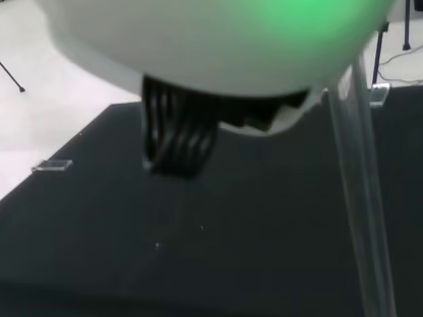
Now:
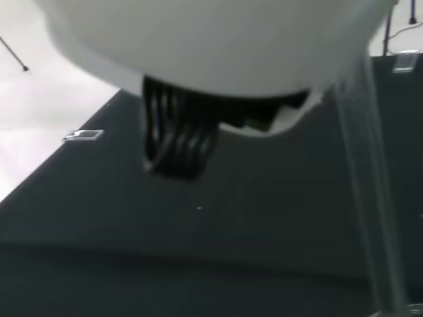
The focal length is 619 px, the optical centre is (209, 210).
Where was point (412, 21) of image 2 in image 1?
[405, 47]
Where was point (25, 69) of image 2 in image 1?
[22, 90]
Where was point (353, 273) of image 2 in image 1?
out of view
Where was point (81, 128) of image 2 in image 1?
[51, 158]
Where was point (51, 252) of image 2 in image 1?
[2, 289]
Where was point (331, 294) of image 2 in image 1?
out of view
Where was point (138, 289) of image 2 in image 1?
out of view
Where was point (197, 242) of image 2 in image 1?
[149, 281]
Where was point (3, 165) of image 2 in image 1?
out of view
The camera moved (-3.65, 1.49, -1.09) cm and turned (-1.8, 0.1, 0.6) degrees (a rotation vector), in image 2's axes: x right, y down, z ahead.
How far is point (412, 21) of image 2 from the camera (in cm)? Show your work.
Same point in image 1: (405, 47)
Lens distortion: small
Without the rotation = (405, 47) rotated by (1.8, -0.1, -0.6) degrees = (404, 24)
Shift in x = 404 - 412 = -8 px, too small to triangulate
Estimated depth ≈ 255.7 cm
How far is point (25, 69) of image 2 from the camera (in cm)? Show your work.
Same point in image 1: (22, 90)
Lens distortion: small
Without the rotation = (22, 90) rotated by (1.8, -0.1, -0.6) degrees = (18, 72)
Shift in x = 18 - 25 = -7 px, too small to triangulate
Estimated depth ≈ 335.3 cm
